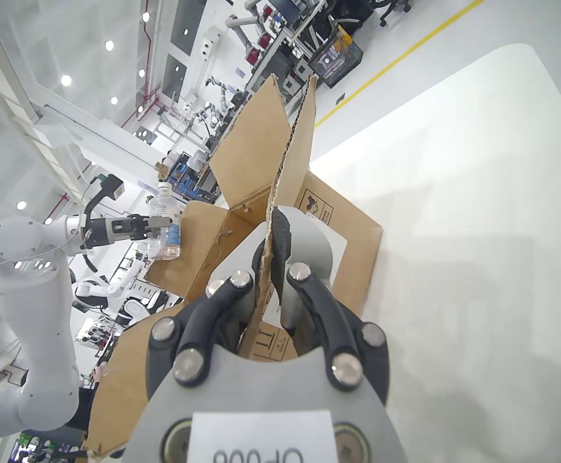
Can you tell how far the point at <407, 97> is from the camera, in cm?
~134.3 centimeters.

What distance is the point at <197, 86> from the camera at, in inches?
~240.6 inches.

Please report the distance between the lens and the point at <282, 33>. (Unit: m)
~2.603 meters.

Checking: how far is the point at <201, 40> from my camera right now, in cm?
~536.8 centimeters.

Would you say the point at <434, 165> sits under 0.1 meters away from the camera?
Nope.

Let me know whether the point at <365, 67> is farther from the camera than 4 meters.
Nope.

